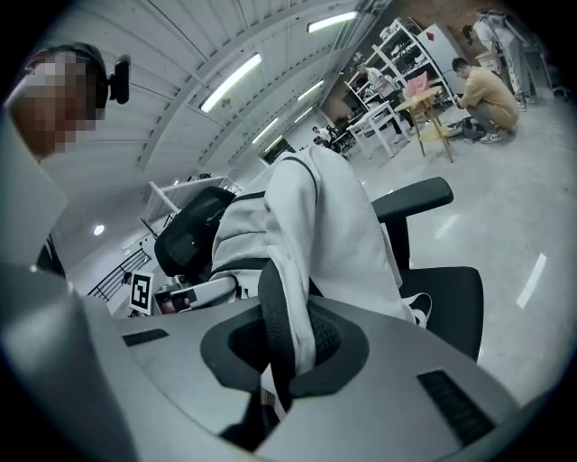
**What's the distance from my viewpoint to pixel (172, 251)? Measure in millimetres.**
368

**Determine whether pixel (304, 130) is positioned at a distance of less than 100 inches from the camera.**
Nope.

